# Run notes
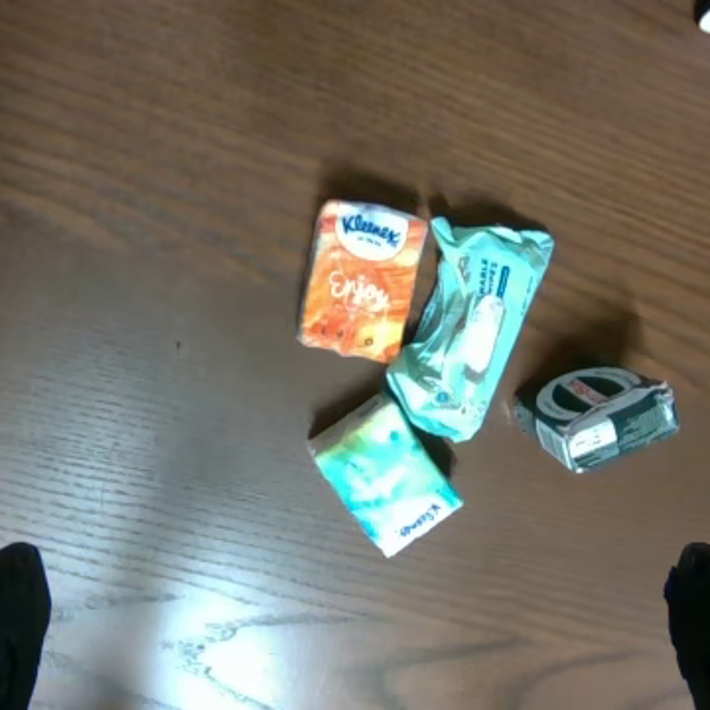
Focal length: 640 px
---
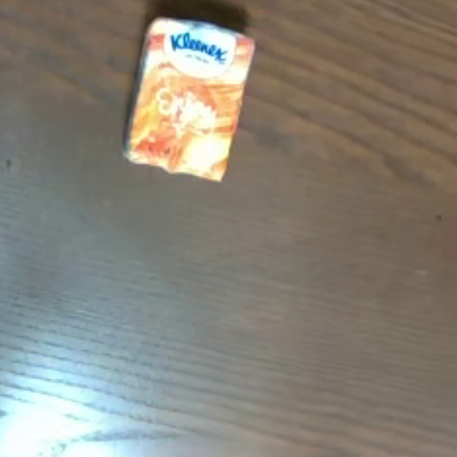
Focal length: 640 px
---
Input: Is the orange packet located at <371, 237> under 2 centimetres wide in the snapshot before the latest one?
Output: no
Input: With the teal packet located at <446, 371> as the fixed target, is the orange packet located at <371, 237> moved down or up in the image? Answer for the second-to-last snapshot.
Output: down
